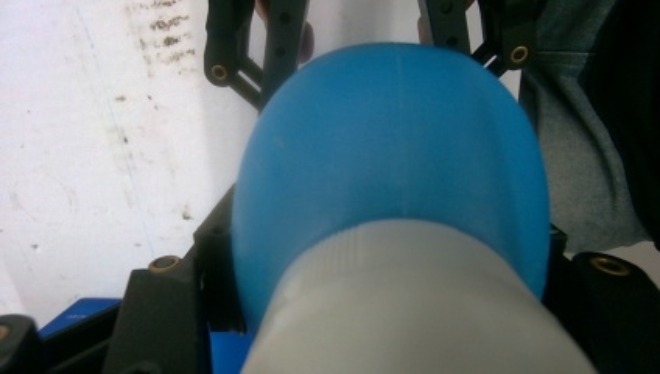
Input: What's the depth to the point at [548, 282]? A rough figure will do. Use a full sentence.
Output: The point at [548, 282] appears at a camera distance of 3 in.
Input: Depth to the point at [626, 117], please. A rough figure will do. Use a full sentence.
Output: The camera depth at the point at [626, 117] is 11 in.
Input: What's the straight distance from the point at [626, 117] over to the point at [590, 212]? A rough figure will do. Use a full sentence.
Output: The 3D distance between the point at [626, 117] and the point at [590, 212] comes to 4 in.
